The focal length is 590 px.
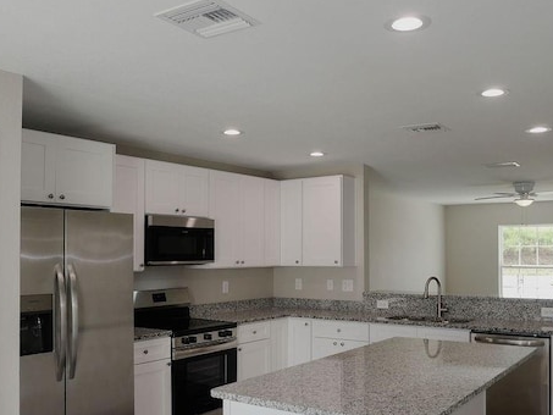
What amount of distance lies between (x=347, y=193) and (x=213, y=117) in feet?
7.42

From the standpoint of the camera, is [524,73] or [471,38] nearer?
[471,38]

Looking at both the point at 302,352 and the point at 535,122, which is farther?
the point at 302,352

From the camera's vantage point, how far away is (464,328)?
4.57 meters

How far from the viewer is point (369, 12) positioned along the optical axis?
2.21 metres

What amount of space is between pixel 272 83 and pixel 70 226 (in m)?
1.45

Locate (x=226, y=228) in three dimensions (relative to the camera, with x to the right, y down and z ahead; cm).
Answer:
(-46, 20, 541)

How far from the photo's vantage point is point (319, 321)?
5447 mm

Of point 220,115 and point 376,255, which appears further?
point 376,255

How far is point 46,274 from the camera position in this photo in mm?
3315

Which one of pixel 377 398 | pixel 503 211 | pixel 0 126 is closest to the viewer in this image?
pixel 377 398

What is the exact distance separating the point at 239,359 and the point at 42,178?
228cm

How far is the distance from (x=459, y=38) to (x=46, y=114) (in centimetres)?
258

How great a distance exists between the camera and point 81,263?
3499mm

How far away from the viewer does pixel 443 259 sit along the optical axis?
36.2 feet

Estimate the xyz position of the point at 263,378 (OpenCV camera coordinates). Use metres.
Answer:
(-0.06, 0.77, 2.59)

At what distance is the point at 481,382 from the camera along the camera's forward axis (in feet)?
8.19

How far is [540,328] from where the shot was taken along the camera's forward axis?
4.35 metres

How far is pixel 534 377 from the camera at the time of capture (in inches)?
169

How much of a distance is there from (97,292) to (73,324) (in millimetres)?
248

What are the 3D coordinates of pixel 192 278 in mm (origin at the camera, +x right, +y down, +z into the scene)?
(-771, 654, 5354)

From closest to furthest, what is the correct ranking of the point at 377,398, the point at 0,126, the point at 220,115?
the point at 377,398 < the point at 0,126 < the point at 220,115

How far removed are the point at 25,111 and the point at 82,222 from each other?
82 cm
